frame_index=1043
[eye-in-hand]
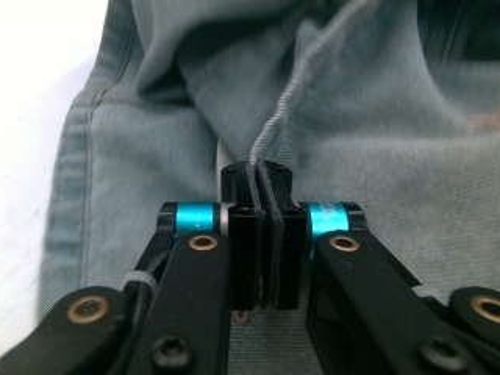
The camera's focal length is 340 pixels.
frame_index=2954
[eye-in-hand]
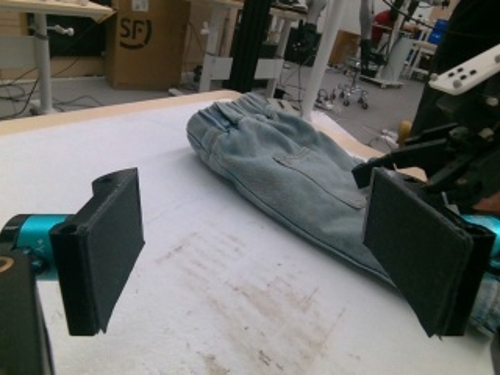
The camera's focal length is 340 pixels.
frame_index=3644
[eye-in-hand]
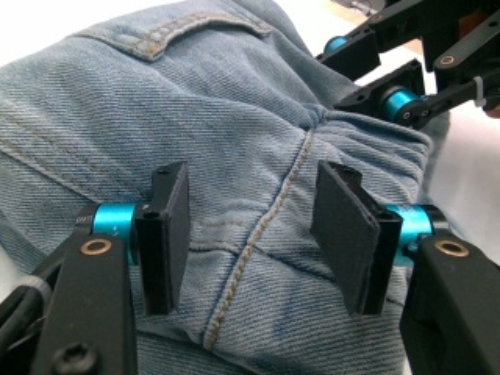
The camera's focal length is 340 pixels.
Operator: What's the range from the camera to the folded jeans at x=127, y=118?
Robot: 0.106 m
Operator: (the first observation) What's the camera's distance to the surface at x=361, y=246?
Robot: 0.077 m
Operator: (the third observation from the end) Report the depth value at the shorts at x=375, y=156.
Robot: 0.113 m
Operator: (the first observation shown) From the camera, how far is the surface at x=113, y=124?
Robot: 0.168 m
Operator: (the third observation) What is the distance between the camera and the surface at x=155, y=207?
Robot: 0.073 m
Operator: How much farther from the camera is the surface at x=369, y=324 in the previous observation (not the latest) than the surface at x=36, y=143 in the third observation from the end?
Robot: 0.075 m
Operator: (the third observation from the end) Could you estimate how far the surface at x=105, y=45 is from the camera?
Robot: 0.190 m
